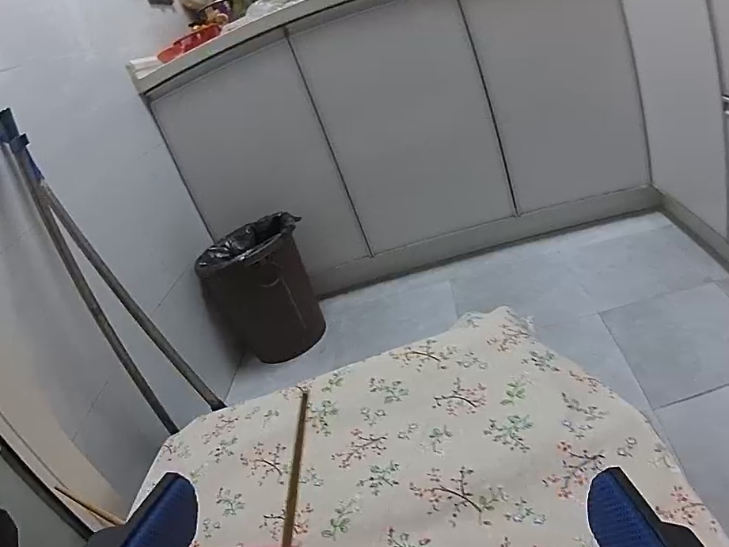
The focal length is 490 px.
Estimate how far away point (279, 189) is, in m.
1.210
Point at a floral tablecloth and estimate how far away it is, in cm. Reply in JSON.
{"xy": [466, 445], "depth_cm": 45.9}
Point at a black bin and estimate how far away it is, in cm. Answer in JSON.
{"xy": [264, 286], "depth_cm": 109.5}
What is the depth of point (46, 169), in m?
0.682
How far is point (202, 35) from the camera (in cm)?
113.3
